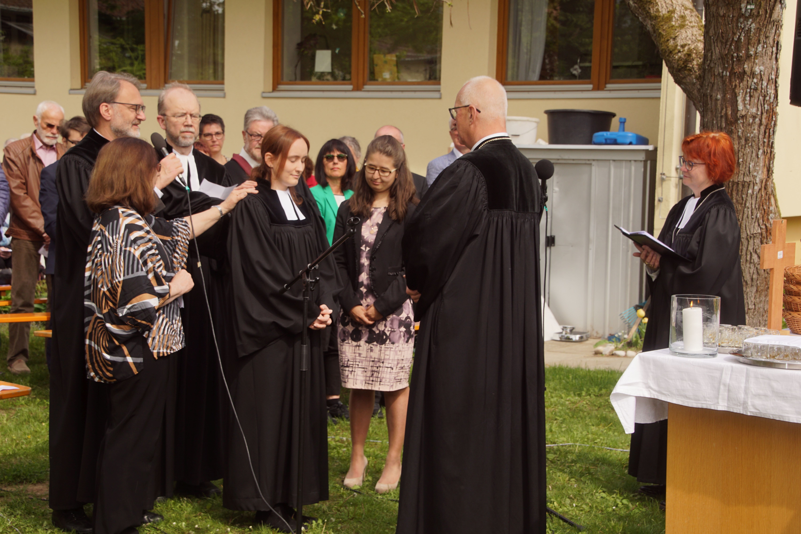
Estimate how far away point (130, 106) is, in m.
6.747
